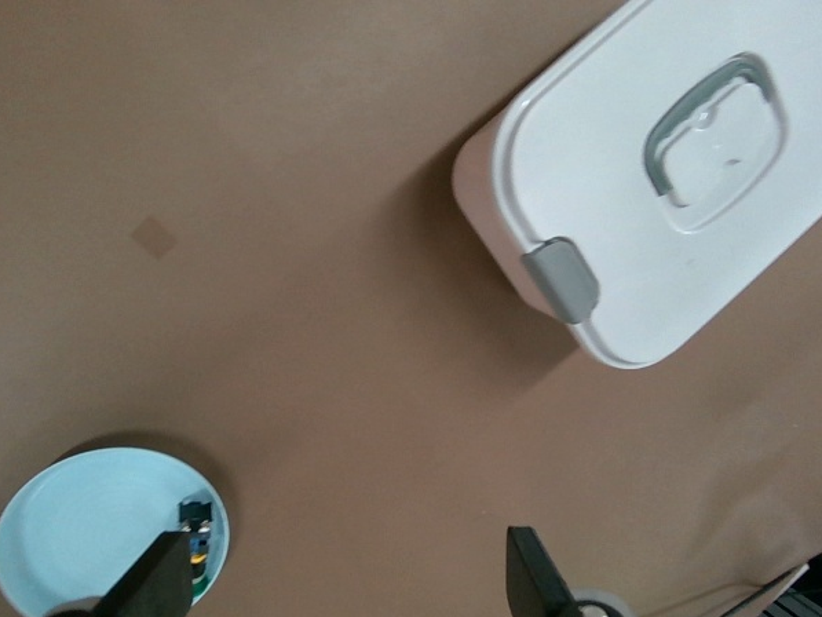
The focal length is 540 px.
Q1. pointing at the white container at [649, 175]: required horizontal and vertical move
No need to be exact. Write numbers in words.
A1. Right twenty centimetres and up sixteen centimetres

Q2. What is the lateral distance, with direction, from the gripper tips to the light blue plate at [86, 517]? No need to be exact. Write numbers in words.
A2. Left twenty-five centimetres

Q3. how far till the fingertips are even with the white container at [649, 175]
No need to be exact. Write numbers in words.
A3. Twenty-three centimetres

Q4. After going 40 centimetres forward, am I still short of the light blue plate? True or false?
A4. False

